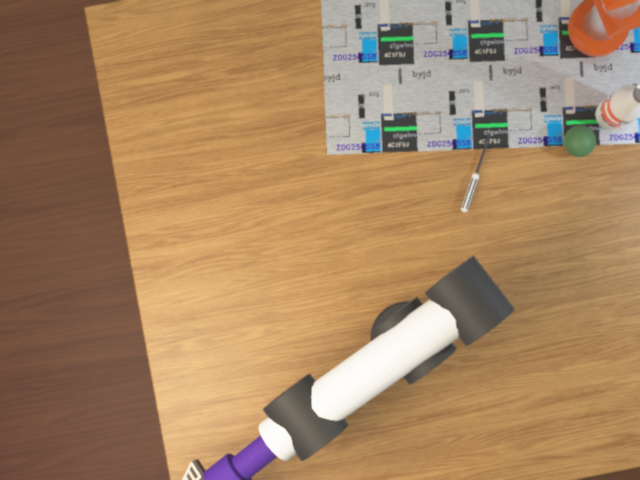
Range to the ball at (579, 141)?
2.17 m, roughly.
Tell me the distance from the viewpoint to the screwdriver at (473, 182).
I'd say 2.22 m.
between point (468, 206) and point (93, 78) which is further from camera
Point (93, 78) is deeper.
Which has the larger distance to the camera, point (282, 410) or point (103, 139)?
Looks like point (103, 139).
